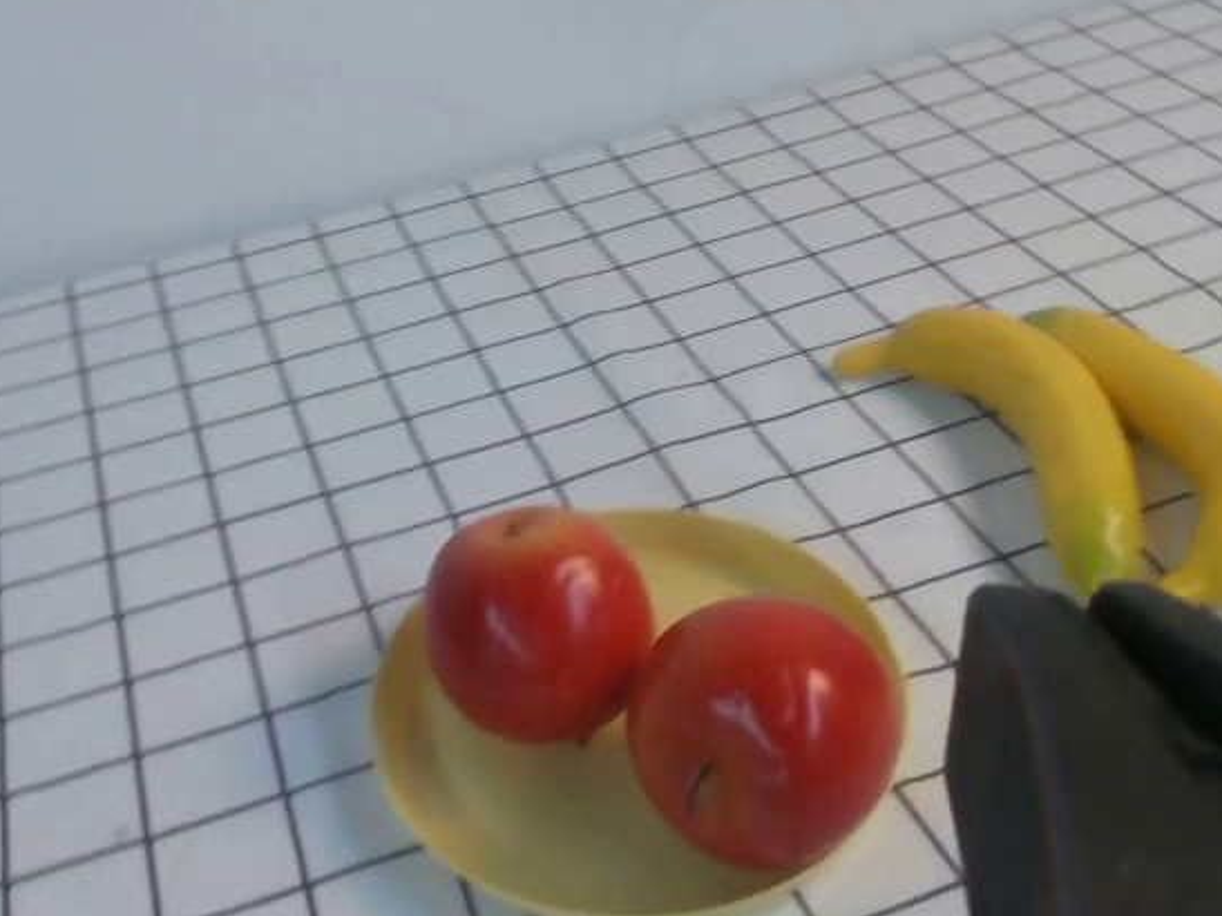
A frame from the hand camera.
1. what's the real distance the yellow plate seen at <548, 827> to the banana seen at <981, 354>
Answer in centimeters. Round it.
27 cm.
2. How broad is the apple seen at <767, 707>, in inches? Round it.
3 in.
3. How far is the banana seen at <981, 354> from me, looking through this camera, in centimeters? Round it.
57 cm.
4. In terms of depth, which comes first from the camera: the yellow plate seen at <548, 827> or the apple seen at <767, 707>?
The apple.
